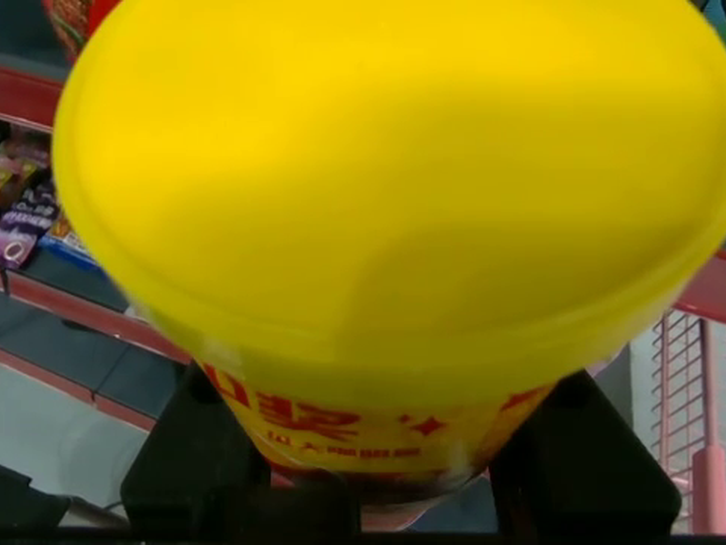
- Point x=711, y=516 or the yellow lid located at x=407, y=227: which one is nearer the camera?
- The yellow lid located at x=407, y=227
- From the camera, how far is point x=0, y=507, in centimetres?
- Approx. 29.9 centimetres
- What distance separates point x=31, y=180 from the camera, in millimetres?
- Approx. 843 millimetres
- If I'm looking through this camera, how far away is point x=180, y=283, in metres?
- Approx. 0.044 metres
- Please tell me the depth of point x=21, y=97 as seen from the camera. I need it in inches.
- Approx. 14.0 inches
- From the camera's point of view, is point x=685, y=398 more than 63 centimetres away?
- No
